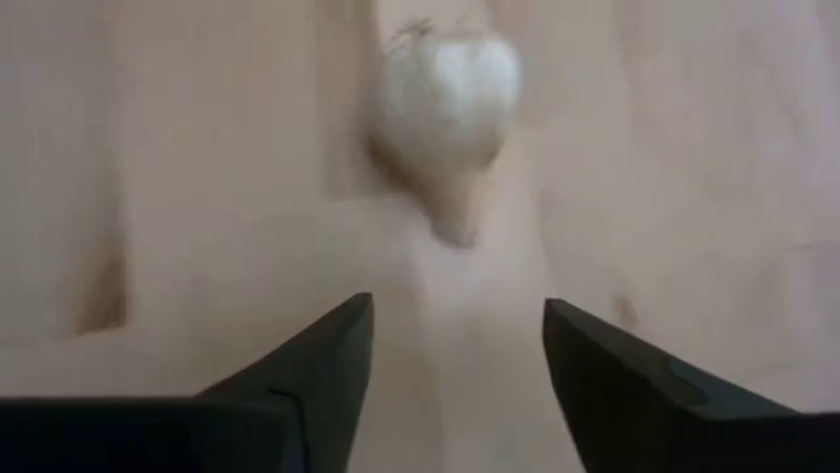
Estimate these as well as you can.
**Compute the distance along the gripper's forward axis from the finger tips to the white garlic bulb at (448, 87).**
2.4 cm

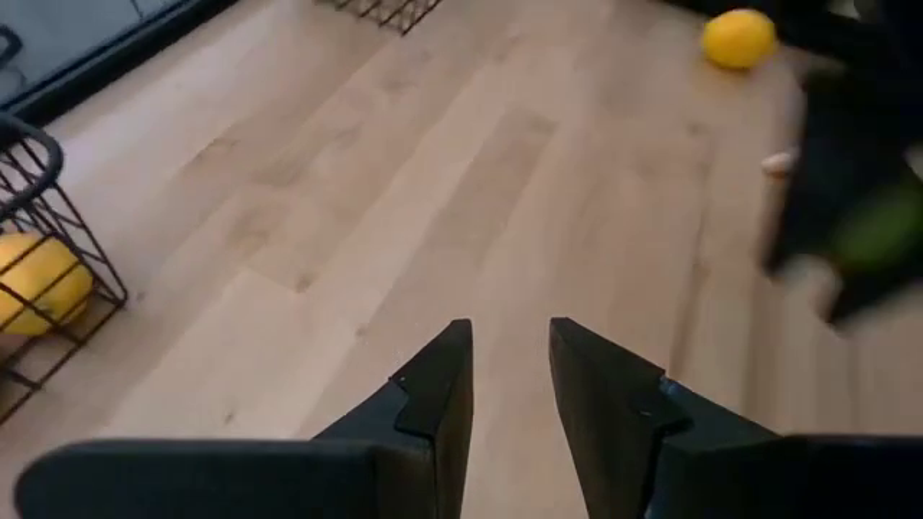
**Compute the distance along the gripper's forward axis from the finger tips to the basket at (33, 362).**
13.0 cm

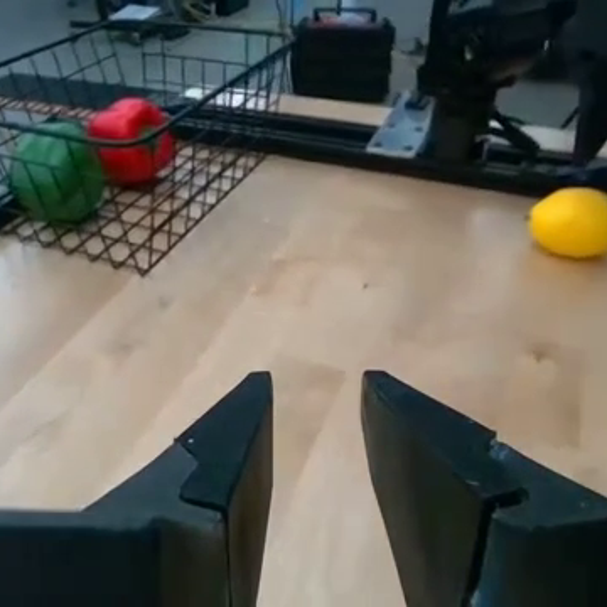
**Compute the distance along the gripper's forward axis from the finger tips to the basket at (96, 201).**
40.4 cm

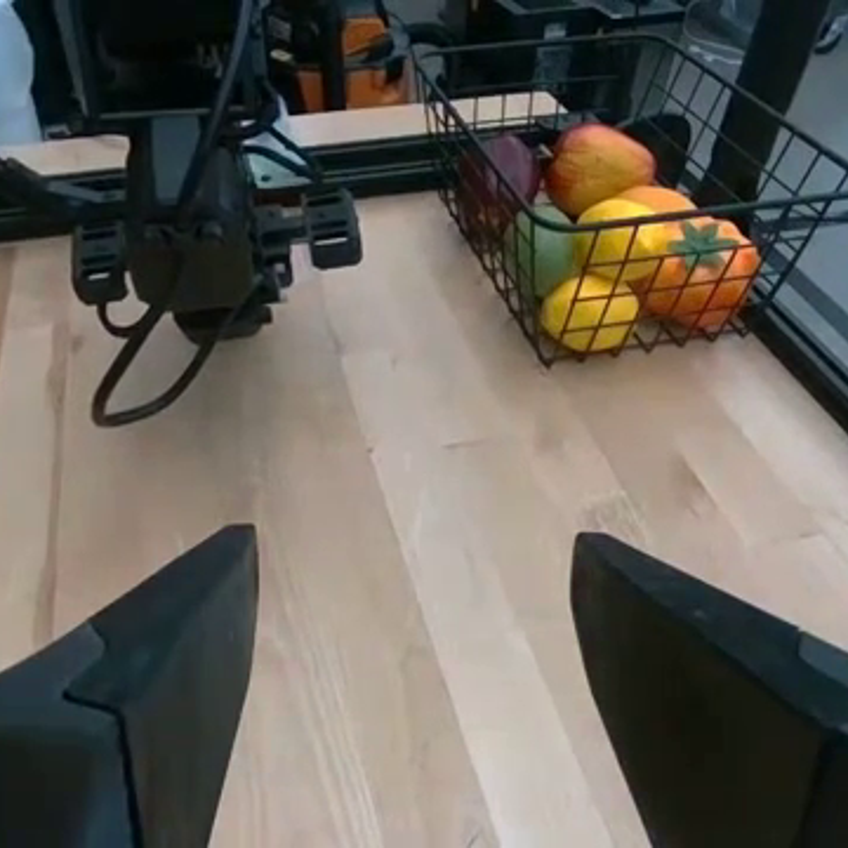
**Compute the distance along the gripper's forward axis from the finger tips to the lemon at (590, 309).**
40.6 cm

